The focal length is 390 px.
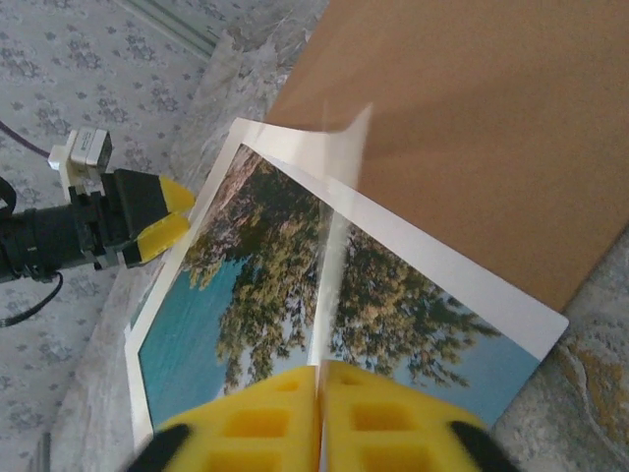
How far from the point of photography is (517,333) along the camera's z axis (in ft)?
0.44

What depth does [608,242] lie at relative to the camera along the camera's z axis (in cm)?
12.2

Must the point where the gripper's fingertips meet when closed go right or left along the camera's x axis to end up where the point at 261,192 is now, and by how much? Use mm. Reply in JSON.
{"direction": "left", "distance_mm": 46}

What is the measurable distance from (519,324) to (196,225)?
1.134 ft

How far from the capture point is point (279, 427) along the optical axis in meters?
0.07

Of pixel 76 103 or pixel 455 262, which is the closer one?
pixel 455 262

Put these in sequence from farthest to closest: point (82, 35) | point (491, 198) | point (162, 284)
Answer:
1. point (82, 35)
2. point (162, 284)
3. point (491, 198)

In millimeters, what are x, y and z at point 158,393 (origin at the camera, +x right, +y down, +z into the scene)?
(-140, 140, 340)

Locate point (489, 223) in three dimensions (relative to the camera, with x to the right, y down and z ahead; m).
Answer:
(0.071, -0.005, 0.156)

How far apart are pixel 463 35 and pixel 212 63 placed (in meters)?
0.50

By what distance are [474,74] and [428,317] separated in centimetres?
12.1

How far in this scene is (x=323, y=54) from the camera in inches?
12.56

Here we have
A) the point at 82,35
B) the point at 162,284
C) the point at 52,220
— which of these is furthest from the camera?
the point at 82,35

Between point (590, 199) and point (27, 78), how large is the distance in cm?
70.5

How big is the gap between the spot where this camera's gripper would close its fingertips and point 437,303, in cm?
8.5

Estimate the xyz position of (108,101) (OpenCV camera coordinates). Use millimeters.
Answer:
(-338, -220, 621)

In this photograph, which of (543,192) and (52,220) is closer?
(543,192)

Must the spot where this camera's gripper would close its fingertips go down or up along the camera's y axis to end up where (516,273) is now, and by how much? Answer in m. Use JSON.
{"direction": "up", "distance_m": 0.022}

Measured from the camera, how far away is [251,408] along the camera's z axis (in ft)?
0.23

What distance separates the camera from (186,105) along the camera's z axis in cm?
69.1

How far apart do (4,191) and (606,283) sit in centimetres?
41.0

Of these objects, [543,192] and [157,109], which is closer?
[543,192]

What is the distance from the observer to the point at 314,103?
0.30 meters

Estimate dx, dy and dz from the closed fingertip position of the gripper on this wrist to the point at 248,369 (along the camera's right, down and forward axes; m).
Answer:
(-0.045, 0.051, 0.156)

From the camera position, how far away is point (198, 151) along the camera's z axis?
19.80 inches

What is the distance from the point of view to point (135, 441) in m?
0.35

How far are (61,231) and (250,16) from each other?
0.40 meters
